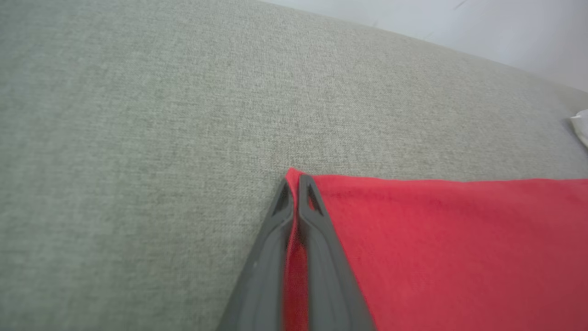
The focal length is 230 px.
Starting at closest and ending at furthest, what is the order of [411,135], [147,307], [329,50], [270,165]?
[147,307] → [270,165] → [411,135] → [329,50]

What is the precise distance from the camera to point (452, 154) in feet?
0.381

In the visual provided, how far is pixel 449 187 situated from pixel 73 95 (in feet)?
0.579

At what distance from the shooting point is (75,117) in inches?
3.43

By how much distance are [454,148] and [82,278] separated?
16.7 centimetres

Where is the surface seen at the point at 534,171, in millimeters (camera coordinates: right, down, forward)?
(149, 8, 129)

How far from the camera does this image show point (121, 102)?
0.094 meters

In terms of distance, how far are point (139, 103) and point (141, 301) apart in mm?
77

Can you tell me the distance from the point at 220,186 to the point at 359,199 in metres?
0.059

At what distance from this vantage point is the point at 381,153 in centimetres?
10.7

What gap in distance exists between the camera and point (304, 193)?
0.276 ft

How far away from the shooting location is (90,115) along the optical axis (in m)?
0.089

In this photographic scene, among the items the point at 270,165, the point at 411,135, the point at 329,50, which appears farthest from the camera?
the point at 329,50

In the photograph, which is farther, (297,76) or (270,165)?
(297,76)

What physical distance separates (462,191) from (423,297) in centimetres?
5.7

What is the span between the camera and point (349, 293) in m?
0.054

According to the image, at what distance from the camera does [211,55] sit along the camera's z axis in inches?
4.65

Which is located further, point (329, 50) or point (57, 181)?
point (329, 50)

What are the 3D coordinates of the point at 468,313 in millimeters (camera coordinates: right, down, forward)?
(67, 59, 80)

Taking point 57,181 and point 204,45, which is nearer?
point 57,181

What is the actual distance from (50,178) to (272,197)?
0.080 metres

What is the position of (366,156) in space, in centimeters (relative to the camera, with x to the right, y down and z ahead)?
(3.5, -0.1, 10.5)

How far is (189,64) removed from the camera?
112 mm
